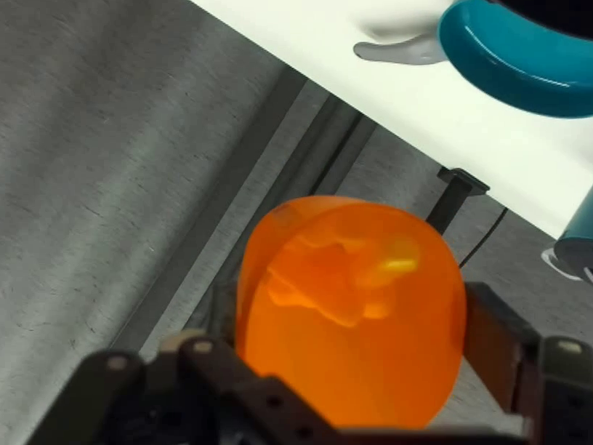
Could you estimate how far the orange cup @ (352, 369) is from the camera? Answer in inches.
=> 7.2
What's the 3D distance the orange cup @ (352, 369) to pixel (61, 307)? Answer in inches.
=> 35.0
What's the as-the-crow-flies distance from the table @ (315, 19) to pixel (418, 1)? Answer in inches.
=> 4.8
